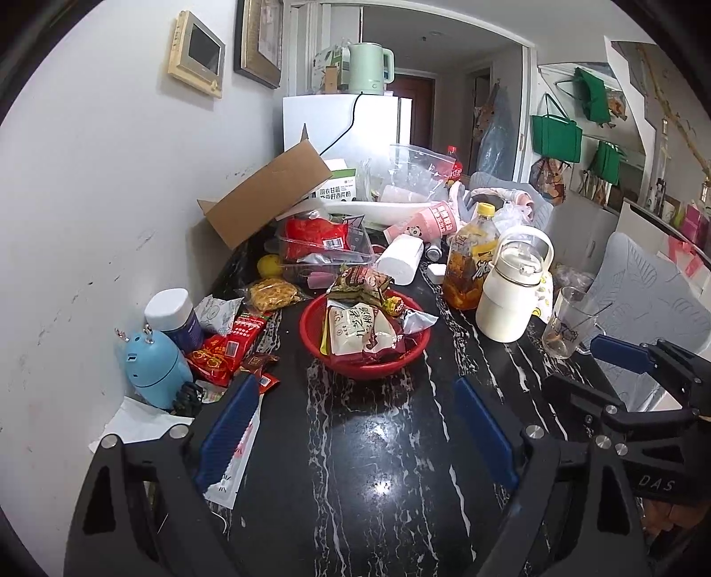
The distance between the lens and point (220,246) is 0.60 metres.
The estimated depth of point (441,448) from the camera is 0.28 metres.
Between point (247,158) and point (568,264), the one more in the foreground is point (247,158).
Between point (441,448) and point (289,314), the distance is 0.33 metres.
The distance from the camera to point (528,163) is 1.56 metres.
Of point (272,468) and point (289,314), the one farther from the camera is point (289,314).
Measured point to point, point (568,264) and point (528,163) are 0.91 metres apart.
